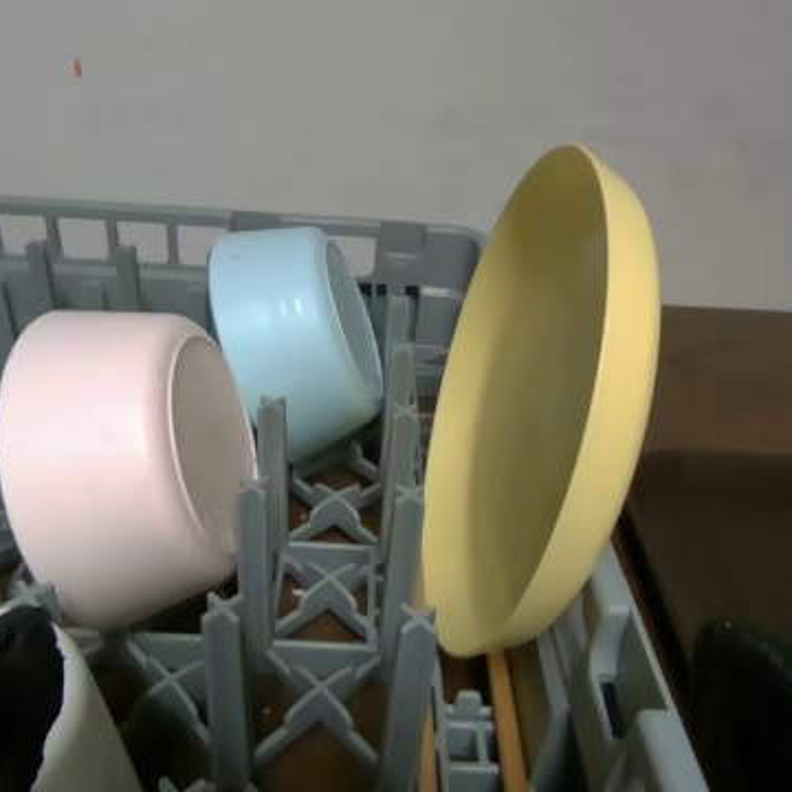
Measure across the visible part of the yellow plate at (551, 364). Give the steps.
Real size ~ 15.1 cm
Opposite edges: (489, 650), (597, 161)
Apparent size = sqrt((597 - 489)**2 + (650 - 161)**2) = 501 px
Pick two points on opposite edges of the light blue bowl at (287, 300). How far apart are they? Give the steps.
Real size ~ 10.3 cm
Opposite edges: (253, 232), (341, 437)
Apparent size = sqrt((341 - 253)**2 + (437 - 232)**2) = 223 px
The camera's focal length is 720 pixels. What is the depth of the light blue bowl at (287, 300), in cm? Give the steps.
Depth = focal length * real size / apparent size = 720 * 10.3 / 223 = 33.3 cm
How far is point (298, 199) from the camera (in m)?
0.581
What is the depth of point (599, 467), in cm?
17.9
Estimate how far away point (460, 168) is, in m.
0.571
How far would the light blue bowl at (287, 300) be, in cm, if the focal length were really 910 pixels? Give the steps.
Depth = focal length * real size / apparent size = 910 * 10.3 / 223 = 42.0 cm
